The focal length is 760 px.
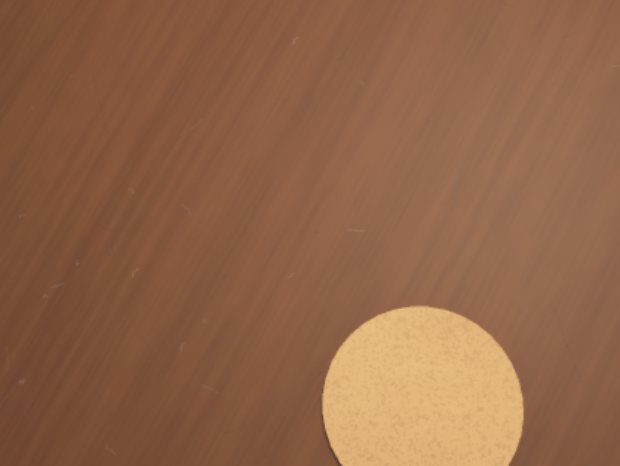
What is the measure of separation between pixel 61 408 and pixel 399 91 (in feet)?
0.86

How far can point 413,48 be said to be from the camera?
1.453 feet

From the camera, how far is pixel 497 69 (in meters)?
0.43

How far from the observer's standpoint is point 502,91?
0.43 meters

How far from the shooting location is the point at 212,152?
445mm

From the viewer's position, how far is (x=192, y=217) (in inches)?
17.25

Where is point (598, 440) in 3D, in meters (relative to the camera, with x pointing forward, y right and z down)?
(0.389, 0.145, 0.104)

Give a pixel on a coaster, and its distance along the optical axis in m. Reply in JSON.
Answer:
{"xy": [423, 408], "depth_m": 0.398}

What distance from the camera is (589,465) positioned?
387mm

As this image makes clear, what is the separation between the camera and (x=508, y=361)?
398 mm

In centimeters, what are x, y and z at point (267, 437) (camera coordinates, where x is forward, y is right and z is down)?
(40.9, -2.3, 10.9)

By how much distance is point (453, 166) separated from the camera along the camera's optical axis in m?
0.43

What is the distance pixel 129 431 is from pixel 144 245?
104 mm
